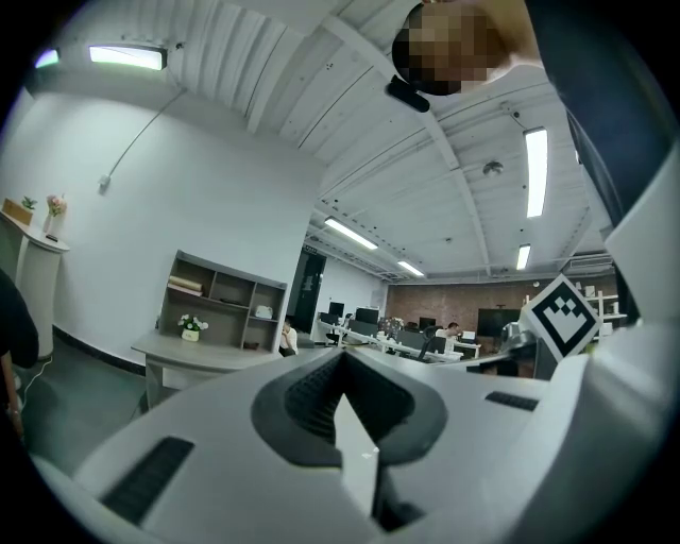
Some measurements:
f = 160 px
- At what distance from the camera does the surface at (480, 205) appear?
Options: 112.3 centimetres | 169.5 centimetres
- 169.5 centimetres
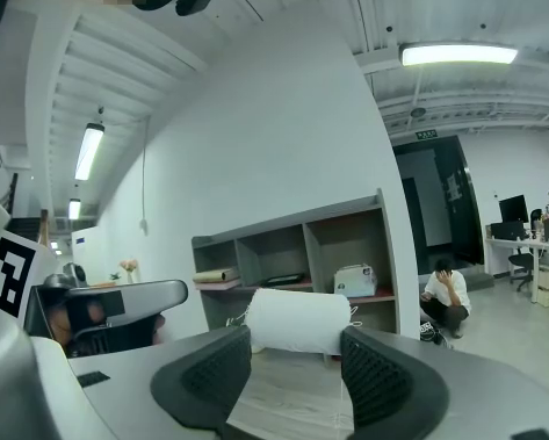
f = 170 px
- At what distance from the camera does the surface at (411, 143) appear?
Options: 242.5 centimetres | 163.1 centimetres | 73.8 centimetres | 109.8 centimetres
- 242.5 centimetres
